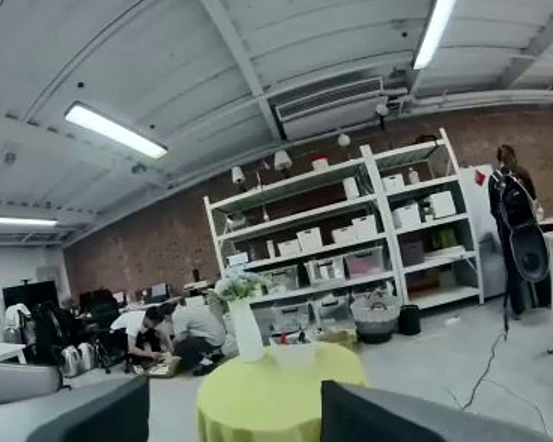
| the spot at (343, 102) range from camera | 259 cm |
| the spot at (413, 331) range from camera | 189 cm |
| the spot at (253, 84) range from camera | 216 cm |
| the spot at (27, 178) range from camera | 200 cm |
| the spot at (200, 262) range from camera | 330 cm |
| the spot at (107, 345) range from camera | 210 cm |
